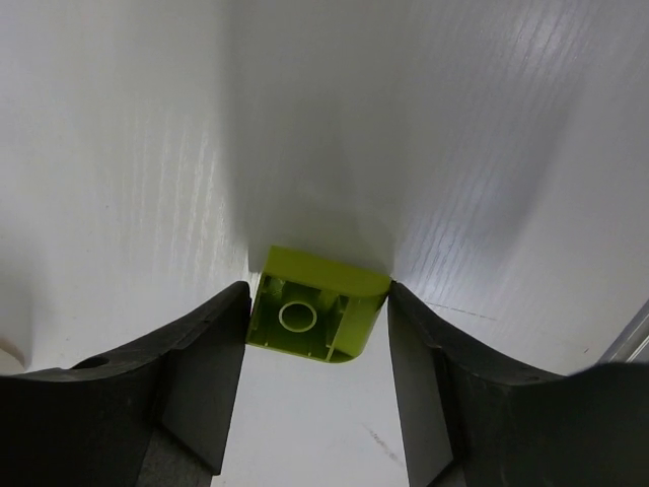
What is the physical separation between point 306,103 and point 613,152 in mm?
101

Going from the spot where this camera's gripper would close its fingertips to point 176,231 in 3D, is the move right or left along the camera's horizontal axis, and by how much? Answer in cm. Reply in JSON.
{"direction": "left", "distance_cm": 5.3}

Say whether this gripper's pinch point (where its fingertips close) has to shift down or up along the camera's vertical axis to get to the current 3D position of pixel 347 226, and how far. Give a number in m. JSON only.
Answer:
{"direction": "up", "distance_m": 0.024}

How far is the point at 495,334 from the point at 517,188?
0.067 m

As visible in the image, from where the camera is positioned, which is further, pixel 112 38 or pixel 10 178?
pixel 10 178

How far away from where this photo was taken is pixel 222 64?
4.70 inches

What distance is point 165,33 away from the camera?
116 mm

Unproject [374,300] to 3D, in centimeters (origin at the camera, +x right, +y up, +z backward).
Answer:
(1.2, -1.8, -12.1)

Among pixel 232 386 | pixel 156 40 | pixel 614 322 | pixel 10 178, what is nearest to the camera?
pixel 232 386

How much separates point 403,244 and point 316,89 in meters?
0.062

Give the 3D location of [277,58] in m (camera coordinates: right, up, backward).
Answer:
(-0.017, 0.054, -0.118)

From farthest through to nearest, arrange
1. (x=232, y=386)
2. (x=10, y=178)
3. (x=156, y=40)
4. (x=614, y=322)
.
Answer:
(x=614, y=322), (x=10, y=178), (x=156, y=40), (x=232, y=386)

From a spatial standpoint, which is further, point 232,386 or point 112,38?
point 112,38

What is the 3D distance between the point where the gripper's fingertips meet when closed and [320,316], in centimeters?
1.0

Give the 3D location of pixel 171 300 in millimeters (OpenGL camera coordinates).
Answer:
(-68, -25, -166)

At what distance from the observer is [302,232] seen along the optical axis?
14.7 centimetres

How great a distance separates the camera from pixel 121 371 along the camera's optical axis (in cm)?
6.6

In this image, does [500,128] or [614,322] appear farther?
[614,322]

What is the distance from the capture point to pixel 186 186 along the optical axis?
0.458 ft

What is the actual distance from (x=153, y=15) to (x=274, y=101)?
0.041 meters

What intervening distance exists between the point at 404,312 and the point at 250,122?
0.250 ft

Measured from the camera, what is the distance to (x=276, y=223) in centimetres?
14.6

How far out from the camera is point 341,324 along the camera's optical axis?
0.144m

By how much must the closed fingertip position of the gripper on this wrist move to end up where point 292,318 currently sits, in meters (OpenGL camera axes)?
(-0.009, -0.009, 0.002)

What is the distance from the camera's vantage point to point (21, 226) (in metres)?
0.151

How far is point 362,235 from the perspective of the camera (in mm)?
147

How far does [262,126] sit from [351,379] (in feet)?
0.395
